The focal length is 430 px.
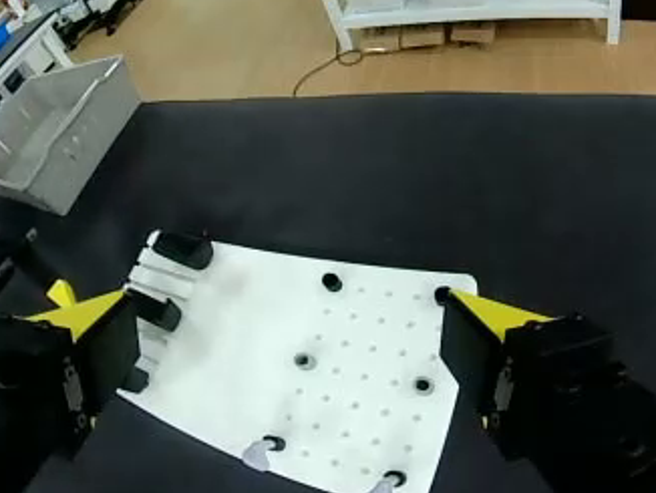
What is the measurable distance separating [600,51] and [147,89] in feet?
7.455

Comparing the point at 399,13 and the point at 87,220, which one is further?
the point at 399,13

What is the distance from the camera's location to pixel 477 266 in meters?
0.281

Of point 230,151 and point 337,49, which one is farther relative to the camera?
point 337,49

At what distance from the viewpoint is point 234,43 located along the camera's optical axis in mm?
2079

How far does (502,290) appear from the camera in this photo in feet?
0.875

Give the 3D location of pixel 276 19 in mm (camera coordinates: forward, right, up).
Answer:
(2068, -275, 1228)

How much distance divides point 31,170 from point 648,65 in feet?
5.984

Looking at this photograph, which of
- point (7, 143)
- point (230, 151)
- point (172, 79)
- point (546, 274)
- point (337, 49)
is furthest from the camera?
point (172, 79)

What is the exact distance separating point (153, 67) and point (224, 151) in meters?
2.287

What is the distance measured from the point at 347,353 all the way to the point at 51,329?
22.3cm

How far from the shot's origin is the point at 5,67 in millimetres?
1213

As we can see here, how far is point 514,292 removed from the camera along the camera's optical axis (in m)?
0.263

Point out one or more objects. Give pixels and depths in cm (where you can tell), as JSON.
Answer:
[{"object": "grey plastic box", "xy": [57, 125]}, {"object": "board", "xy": [329, 355], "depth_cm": 28.2}]

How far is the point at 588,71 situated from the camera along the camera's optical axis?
1.209 m

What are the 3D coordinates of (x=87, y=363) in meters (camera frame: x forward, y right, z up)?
(0.079, -0.050, -0.028)

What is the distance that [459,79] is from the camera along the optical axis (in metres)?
1.408

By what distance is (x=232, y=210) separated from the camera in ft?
1.276
